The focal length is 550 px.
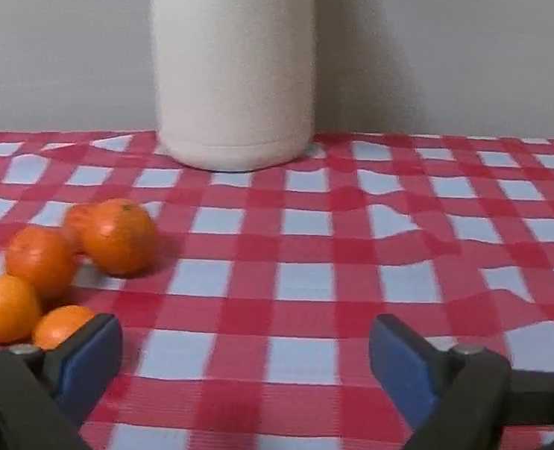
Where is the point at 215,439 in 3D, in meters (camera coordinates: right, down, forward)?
(-0.022, 0.080, 0.197)

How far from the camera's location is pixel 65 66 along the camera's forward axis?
1.683 feet

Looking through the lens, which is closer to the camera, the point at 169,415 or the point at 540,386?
the point at 540,386

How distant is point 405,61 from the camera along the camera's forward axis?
19.68 inches

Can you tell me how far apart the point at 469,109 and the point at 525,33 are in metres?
0.095

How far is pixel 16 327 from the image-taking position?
0.228 m

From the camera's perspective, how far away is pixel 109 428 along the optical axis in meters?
0.198

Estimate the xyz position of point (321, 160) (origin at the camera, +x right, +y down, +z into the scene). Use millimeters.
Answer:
(35, -51, 434)

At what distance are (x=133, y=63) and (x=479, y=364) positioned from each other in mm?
489

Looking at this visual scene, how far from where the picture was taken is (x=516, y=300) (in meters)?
0.263

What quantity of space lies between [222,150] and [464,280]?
0.662 ft

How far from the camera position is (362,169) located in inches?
16.47

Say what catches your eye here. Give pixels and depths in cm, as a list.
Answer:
- red-and-white checked tablecloth (523, 283): 28.4 cm
- white thermos jug (233, 22): 36.2 cm

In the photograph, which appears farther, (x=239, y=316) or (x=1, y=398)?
(x=239, y=316)

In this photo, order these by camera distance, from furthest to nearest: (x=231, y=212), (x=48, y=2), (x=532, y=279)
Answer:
(x=48, y=2) → (x=231, y=212) → (x=532, y=279)

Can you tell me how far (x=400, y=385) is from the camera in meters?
0.114

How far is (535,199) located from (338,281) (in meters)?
0.185

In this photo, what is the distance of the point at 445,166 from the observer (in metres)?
0.428
